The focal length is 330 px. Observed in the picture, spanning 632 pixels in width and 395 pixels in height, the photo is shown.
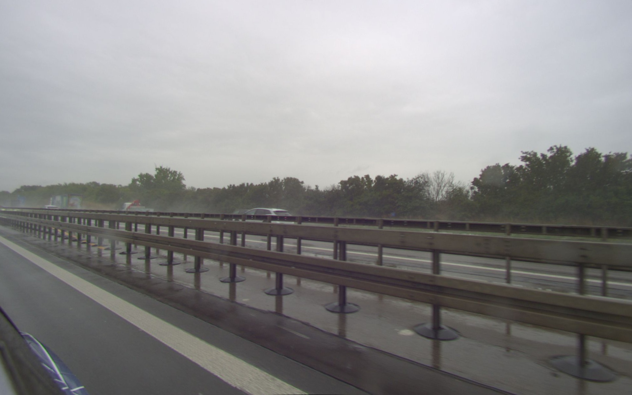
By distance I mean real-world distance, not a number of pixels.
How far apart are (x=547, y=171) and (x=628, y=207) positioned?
17.3 feet

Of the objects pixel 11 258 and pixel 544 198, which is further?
pixel 544 198

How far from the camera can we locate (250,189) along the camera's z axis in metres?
45.4

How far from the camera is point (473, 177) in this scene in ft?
91.8

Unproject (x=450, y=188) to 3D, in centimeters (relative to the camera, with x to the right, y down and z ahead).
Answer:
(1177, -69, 2771)

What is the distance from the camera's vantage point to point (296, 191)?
1542 inches

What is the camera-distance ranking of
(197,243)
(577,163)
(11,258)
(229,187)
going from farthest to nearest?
(229,187)
(577,163)
(197,243)
(11,258)

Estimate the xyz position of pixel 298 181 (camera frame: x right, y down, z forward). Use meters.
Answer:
(-1.71, -1.96, 43.42)

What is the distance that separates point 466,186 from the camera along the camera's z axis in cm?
2858

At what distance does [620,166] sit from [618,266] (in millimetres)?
26154

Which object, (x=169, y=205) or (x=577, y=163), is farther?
(x=169, y=205)

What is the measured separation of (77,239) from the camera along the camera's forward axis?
13415 mm

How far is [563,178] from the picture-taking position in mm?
23813

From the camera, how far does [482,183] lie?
2828 cm

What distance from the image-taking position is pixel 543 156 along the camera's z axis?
25567 mm

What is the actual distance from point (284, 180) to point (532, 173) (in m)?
27.7

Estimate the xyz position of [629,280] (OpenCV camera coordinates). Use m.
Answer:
(2.59, 0.67, 2.67)

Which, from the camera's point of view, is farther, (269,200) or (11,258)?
(269,200)

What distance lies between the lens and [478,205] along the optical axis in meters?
25.7

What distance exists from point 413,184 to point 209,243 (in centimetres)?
2262

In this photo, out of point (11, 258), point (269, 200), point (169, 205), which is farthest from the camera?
point (169, 205)

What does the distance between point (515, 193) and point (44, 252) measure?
28498 millimetres

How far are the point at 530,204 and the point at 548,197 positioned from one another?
48.1 inches
